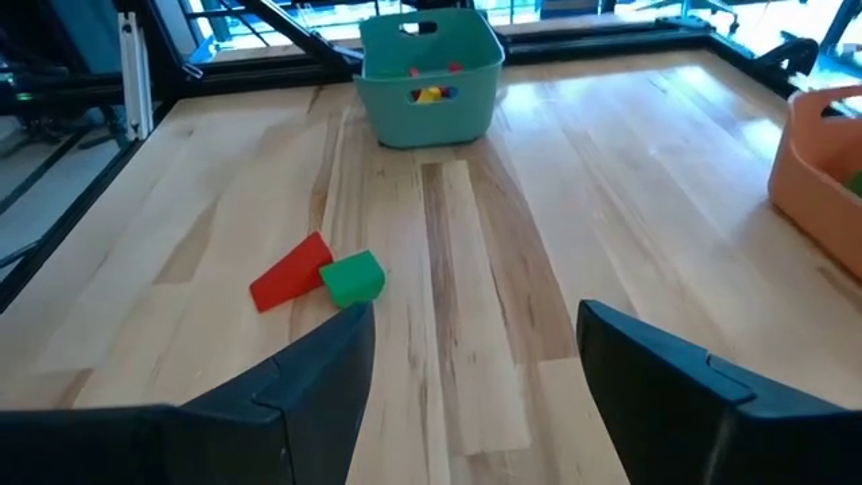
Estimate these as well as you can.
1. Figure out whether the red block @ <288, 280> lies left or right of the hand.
left
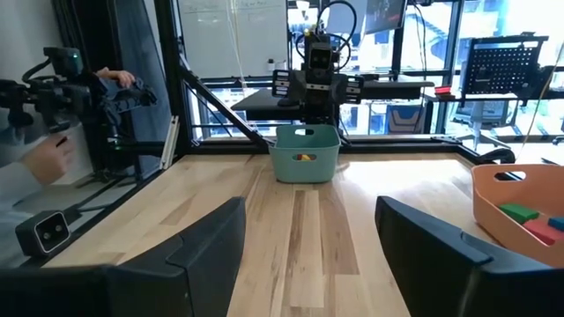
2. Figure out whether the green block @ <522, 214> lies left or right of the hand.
right
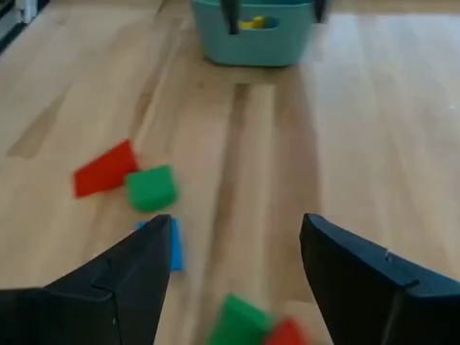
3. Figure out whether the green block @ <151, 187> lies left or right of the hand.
left
